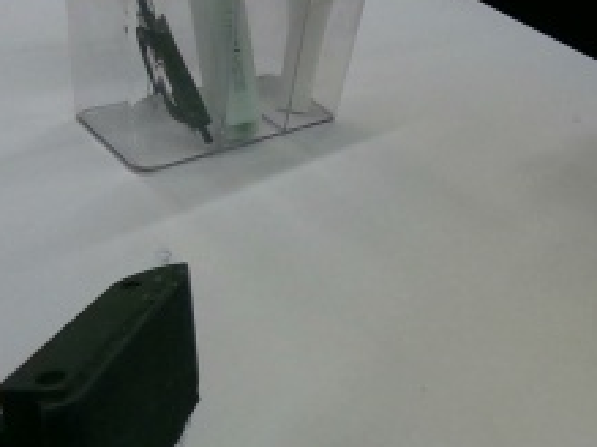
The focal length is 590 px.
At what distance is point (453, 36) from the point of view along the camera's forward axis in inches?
20.08

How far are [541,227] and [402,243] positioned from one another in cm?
8.5

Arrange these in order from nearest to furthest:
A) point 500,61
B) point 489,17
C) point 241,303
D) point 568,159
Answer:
point 241,303 < point 568,159 < point 500,61 < point 489,17

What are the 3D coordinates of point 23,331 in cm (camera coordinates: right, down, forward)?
(-8.5, 3.4, 19.5)

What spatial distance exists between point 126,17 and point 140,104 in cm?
3.4

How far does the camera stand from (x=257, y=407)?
185 millimetres

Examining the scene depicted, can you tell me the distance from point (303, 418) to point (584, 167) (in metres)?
0.269

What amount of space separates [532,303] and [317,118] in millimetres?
156

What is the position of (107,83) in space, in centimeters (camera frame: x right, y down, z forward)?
(-7.8, -5.8, 26.2)

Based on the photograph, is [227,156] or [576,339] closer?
[576,339]

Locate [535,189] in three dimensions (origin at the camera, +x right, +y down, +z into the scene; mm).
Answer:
(136, -20, 326)

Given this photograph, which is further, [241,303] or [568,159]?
[568,159]

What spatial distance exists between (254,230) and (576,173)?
0.713 feet

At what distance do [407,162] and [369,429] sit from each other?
0.575 ft

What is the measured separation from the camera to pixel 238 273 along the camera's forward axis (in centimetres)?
23.2

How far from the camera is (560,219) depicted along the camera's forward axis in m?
0.305

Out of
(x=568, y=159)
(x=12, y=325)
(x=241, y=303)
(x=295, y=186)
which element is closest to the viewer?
(x=12, y=325)

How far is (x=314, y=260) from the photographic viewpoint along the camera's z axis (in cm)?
24.6

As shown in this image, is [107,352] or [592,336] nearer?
[107,352]

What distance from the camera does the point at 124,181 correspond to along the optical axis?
0.873 ft

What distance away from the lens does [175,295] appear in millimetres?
94

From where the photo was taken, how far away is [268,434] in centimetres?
17.8

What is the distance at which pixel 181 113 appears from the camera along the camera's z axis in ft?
0.872
